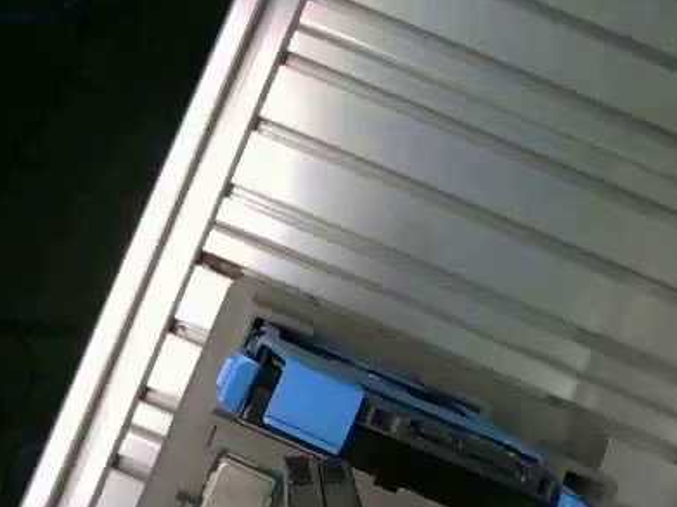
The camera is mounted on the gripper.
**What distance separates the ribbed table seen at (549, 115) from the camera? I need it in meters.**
0.384 meters

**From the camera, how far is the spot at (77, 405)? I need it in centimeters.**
35.9 centimeters

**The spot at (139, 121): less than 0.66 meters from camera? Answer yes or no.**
no

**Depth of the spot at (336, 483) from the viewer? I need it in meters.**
0.145 meters

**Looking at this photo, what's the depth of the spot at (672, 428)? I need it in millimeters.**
388 millimeters

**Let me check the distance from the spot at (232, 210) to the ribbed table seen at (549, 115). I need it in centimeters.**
18.1 centimeters

